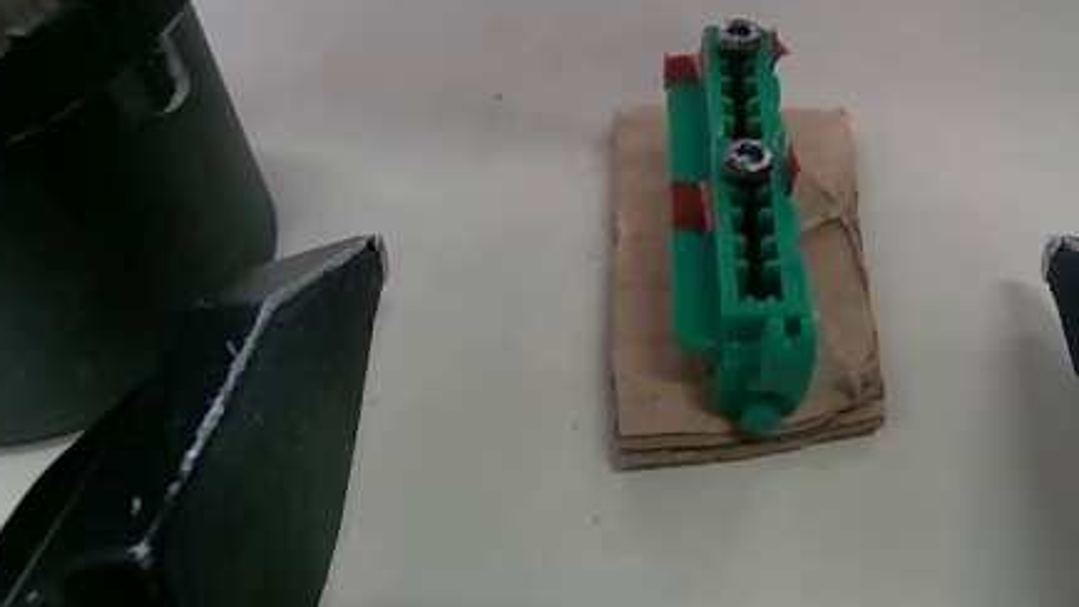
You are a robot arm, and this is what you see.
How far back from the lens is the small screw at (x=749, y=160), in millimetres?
That's 100 mm.
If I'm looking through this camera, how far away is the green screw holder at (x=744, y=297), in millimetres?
91 mm.
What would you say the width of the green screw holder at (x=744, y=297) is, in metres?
roughly 0.013 m
